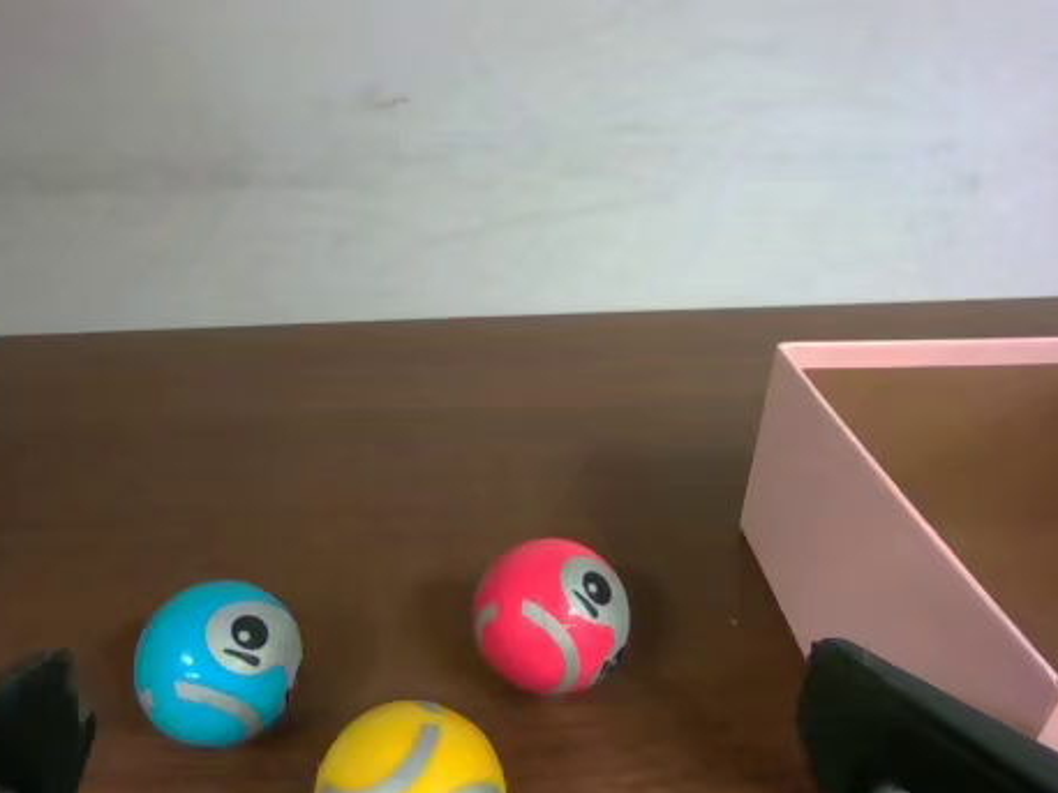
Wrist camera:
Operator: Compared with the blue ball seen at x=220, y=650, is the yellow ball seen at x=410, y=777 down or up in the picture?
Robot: down
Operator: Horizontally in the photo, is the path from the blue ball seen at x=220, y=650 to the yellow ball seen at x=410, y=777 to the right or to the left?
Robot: right
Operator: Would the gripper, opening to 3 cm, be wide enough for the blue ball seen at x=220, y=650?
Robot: No.
